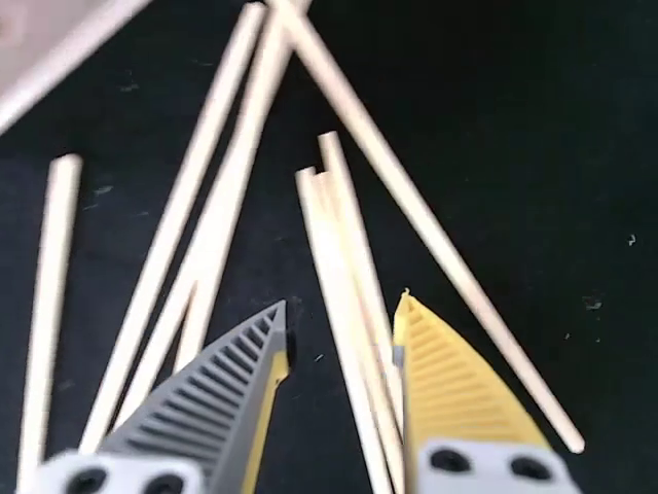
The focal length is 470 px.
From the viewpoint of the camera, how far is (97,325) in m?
0.162

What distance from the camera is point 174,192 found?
0.501ft

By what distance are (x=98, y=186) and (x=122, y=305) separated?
0.041m

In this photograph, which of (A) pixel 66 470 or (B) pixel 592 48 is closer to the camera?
(A) pixel 66 470

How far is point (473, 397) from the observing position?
9.2cm

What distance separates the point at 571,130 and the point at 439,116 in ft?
0.138

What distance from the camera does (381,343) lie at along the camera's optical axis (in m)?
0.161

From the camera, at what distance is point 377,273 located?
159 millimetres

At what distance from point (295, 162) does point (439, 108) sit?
4.9cm

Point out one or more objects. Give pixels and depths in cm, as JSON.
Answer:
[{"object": "black cloth", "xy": [535, 154], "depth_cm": 15.1}, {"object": "loose chopsticks", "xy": [339, 258], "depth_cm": 15.4}]

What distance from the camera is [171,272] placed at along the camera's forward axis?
0.518 ft

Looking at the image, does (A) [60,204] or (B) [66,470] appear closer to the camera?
(B) [66,470]

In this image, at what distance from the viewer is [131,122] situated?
0.149m

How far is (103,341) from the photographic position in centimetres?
16.3

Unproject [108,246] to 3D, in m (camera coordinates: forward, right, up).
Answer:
(0.157, -0.070, -0.002)

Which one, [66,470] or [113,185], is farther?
[113,185]

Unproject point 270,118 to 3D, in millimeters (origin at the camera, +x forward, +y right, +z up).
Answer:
(148, -15, 39)

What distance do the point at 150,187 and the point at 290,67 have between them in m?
0.059
